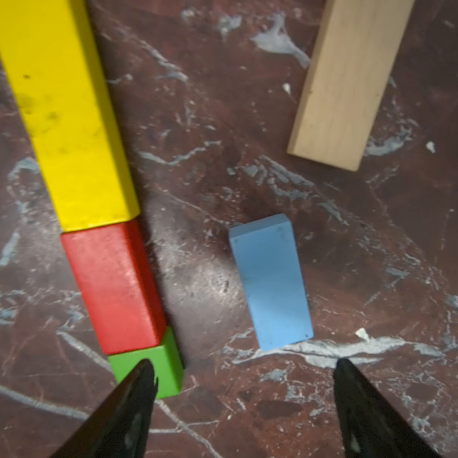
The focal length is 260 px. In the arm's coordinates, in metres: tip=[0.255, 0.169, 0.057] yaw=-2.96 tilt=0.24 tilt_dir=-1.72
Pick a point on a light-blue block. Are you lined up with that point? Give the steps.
Light-blue block: pixel (271, 283)
Where the gripper would land: (237, 302)
Gap right in the image ≈ 0.015 m
Gap up in the image ≈ 0.018 m
Image right, in the arm's axes = (cos(yaw), sin(yaw)) = (cos(-2.96), sin(-2.96)) = (-0.984, -0.181)
Image up, in the arm's axes = (-sin(yaw), cos(yaw)) = (0.181, -0.984)
Move = gap right × image right + gap up × image up = 0.015 × (-0.984, -0.181) + 0.018 × (0.181, -0.984) = (-0.012, -0.020) m
New position = tip + move = (0.255, 0.169) + (-0.012, -0.020) = (0.243, 0.149) m
Length of the move = √((-0.012)² + (-0.020)²) = 0.023 m
Lined up (within 0.02 m)? 0.023 ≥ 0.02, so no
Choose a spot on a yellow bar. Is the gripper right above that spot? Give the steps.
Yellow bar: pixel (65, 111)
Where the gripper would land: (237, 302)
Gap right in the image ≈ -0.067 m
Gap up in the image ≈ 0.088 m
Image right, in the arm's axes = (cos(yaw), sin(yaw)) = (cos(-2.96), sin(-2.96)) = (-0.984, -0.181)
Image up, in the arm's axes = (-sin(yaw), cos(yaw)) = (0.181, -0.984)
Move = gap right × image right + gap up × image up = -0.067 × (-0.984, -0.181) + 0.088 × (0.181, -0.984) = (0.082, -0.074) m
New position = tip + move = (0.255, 0.169) + (0.082, -0.074) = (0.337, 0.095) m
Length of the move = √(0.082² + (-0.074)²) = 0.110 m
Lined up (within 0.02 m)? 0.110 ≥ 0.02, so no
